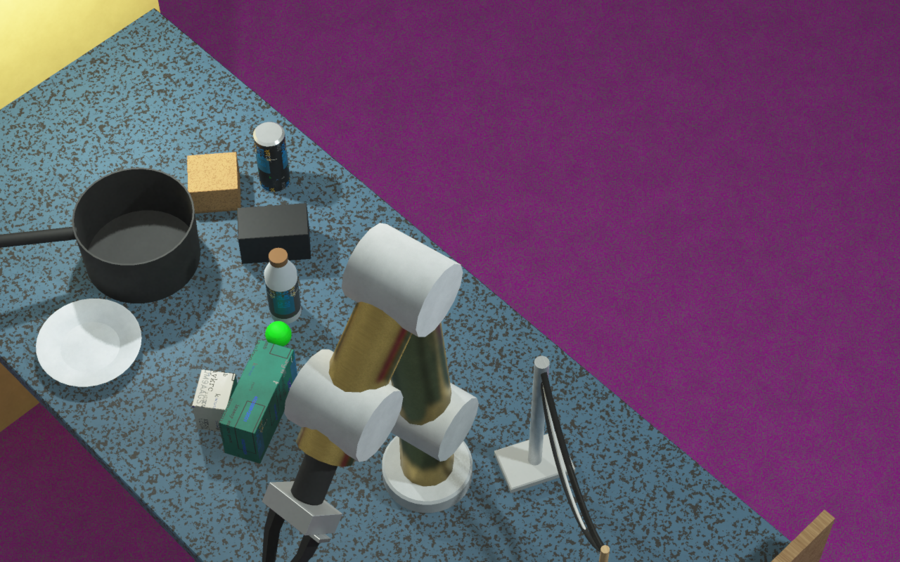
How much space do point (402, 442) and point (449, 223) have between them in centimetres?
154.9

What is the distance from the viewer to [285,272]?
9.631 ft

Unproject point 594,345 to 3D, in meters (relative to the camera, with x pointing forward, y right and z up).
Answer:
(4.063, 0.319, -0.143)

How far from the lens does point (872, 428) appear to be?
394.3 cm

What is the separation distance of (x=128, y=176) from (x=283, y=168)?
261 mm

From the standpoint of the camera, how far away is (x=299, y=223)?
3064 millimetres

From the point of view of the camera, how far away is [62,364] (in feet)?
9.79

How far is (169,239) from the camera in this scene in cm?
313.0

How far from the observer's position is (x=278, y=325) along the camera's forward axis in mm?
2984

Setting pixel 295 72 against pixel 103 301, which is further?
pixel 295 72

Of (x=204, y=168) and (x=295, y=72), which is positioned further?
(x=295, y=72)

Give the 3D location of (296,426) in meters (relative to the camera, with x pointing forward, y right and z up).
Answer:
(2.927, -0.244, -0.231)

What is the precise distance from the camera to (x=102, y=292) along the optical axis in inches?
120.93

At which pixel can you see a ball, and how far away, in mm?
(278, 334), 2979 mm

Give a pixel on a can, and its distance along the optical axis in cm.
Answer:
(271, 157), 310.7 cm

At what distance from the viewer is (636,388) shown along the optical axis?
4000 millimetres

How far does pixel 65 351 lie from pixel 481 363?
0.68 metres

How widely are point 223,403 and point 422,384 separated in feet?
1.47
